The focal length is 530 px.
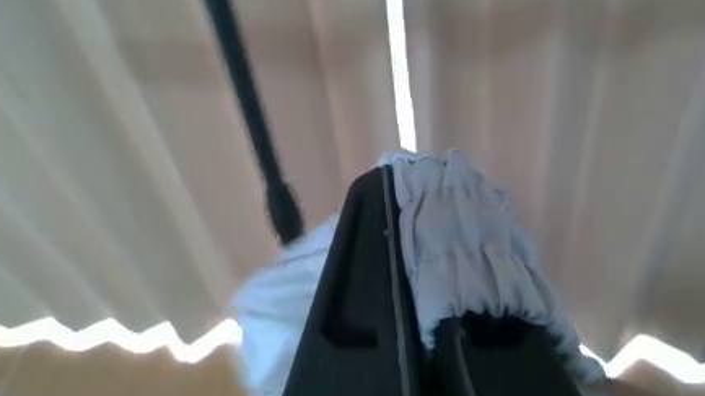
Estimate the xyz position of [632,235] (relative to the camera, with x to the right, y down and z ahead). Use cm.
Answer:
(41.1, 5.5, 76.0)

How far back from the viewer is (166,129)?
74.2 cm

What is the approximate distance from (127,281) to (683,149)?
3.182 feet

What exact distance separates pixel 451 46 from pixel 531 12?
8.9 cm

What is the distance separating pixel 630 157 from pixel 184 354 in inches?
41.59

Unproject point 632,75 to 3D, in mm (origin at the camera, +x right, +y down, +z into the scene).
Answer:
(310, -135, 576)

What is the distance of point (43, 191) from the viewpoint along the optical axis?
887mm

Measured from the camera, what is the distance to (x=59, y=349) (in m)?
1.334

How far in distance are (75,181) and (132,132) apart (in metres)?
0.178

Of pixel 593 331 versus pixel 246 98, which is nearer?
pixel 246 98

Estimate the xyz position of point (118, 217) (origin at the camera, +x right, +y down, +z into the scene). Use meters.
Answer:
(-0.399, 0.033, 0.903)

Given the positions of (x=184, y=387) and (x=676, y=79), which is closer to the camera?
(x=676, y=79)

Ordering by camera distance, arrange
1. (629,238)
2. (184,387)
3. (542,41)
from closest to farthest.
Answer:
(542,41), (629,238), (184,387)

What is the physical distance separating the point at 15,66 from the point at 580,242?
83.1 centimetres

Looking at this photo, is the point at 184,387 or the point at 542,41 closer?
the point at 542,41

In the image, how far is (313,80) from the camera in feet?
2.120

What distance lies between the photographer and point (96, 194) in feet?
2.852

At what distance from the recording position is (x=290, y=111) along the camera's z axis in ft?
2.250

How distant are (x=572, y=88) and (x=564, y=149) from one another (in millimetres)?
90

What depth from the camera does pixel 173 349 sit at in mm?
1264

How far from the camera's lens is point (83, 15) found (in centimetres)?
63.4

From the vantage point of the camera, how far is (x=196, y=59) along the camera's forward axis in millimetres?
651

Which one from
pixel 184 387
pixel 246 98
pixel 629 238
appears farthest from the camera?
pixel 184 387
